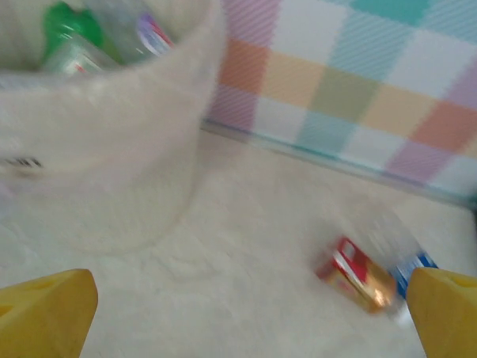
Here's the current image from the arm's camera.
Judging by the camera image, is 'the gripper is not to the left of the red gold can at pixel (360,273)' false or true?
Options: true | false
false
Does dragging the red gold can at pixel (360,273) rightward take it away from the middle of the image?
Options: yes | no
yes
